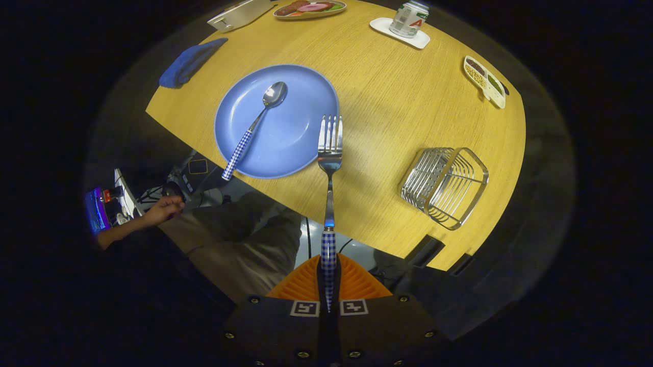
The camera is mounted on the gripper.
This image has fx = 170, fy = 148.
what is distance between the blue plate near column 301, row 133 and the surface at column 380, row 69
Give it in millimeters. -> 199 mm.
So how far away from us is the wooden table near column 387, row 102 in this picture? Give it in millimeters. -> 229 mm.
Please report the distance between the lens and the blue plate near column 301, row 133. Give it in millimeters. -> 235 mm.
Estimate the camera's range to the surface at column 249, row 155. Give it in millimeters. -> 236 mm.
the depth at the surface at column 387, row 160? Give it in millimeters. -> 252 mm.
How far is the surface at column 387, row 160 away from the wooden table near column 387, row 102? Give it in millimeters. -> 113 mm.
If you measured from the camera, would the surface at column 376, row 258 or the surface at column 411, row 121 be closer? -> The surface at column 411, row 121.
